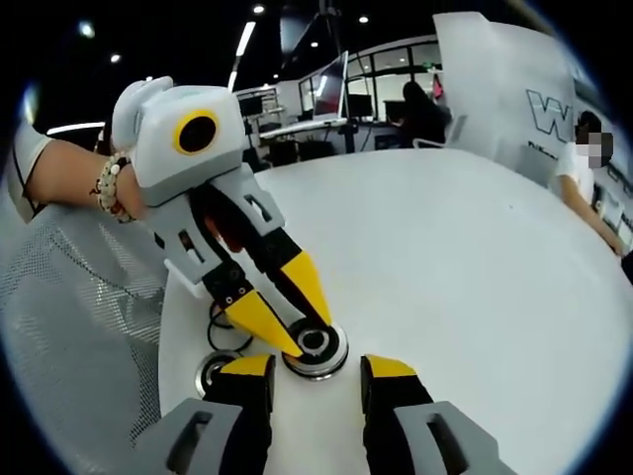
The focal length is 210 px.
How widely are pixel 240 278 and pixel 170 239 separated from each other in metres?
0.048

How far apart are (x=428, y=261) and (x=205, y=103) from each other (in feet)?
0.732

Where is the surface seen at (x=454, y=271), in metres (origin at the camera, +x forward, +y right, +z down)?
(0.176, 0.134, 0.020)

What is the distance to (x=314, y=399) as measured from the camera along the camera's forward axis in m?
0.105

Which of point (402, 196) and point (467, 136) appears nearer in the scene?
point (402, 196)

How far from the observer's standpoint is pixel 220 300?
0.098 meters

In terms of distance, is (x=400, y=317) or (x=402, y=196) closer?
(x=400, y=317)

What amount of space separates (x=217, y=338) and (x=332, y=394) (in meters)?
0.098

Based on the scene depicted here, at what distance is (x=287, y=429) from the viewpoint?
0.089m

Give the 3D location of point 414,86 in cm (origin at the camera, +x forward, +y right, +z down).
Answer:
(135.5, 89.9, -154.4)

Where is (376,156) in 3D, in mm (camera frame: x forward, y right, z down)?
(555, 168, -277)

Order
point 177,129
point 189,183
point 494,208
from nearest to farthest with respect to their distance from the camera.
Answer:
point 177,129, point 189,183, point 494,208

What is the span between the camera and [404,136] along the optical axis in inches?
64.00

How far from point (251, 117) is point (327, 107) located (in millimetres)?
3068

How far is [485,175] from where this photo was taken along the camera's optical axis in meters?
0.436

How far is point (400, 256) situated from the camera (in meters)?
0.202

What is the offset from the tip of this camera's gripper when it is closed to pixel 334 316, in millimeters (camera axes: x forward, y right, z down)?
(30, 8, -12)

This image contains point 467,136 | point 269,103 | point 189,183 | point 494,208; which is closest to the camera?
point 189,183

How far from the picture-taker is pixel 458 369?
104 mm

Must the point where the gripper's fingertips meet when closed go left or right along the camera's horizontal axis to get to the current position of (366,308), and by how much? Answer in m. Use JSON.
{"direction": "right", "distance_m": 0.033}

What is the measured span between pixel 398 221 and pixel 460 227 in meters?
0.092

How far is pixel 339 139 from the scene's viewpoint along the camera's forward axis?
1854mm

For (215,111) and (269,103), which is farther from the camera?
(269,103)

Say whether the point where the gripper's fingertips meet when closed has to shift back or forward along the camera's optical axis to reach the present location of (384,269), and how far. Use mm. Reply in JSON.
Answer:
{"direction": "forward", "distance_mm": 64}

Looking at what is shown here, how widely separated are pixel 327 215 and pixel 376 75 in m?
4.168

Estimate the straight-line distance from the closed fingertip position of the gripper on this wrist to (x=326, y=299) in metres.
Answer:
0.049

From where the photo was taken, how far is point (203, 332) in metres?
0.147
